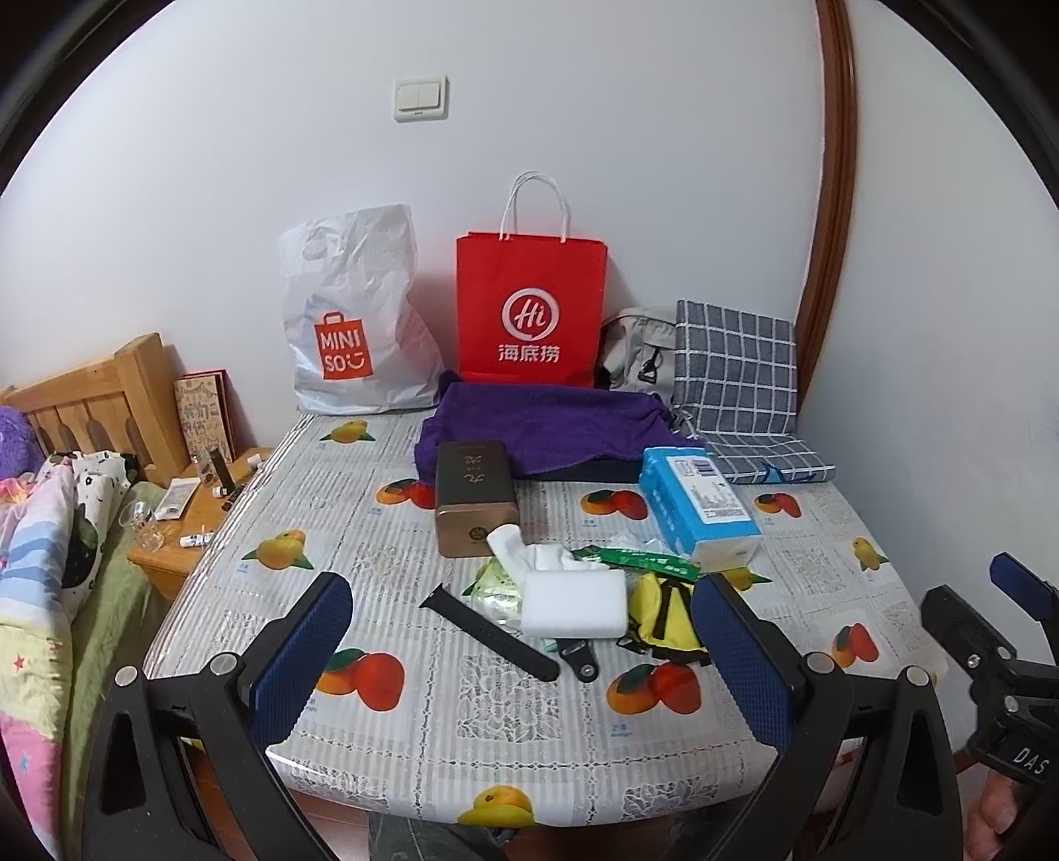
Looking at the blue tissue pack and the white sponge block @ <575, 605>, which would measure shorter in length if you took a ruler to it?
white sponge block
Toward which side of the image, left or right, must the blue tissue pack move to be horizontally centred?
left
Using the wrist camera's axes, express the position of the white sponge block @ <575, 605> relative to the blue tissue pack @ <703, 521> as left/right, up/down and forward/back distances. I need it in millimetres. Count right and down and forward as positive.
-142, 48, -84
